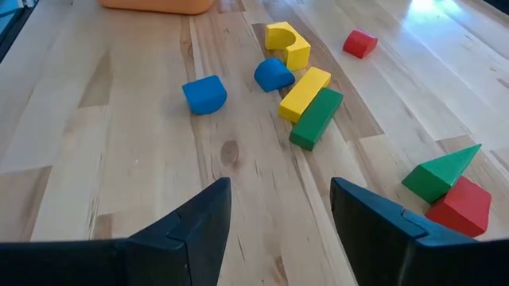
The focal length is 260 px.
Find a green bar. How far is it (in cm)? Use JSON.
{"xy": [310, 127], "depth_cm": 24.0}
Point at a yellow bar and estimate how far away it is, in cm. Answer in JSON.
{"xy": [315, 79], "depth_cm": 28.0}
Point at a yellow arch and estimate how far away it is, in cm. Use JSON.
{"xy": [283, 39], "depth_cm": 32.1}
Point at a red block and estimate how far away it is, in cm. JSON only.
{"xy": [460, 210], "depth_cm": 18.1}
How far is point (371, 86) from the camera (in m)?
0.30
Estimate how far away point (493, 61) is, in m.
0.33
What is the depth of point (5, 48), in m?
0.33
